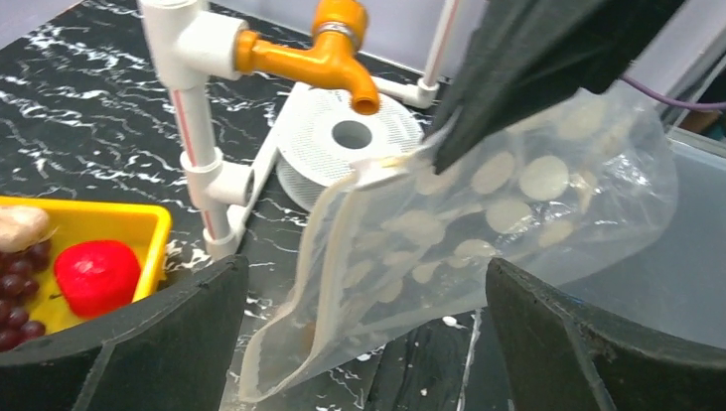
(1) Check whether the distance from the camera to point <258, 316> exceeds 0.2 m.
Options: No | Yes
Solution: Yes
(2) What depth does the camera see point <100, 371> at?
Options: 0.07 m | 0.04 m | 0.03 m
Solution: 0.07 m
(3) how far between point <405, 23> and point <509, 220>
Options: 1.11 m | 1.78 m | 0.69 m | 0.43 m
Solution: 0.69 m
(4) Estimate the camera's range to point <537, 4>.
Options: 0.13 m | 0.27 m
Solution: 0.13 m
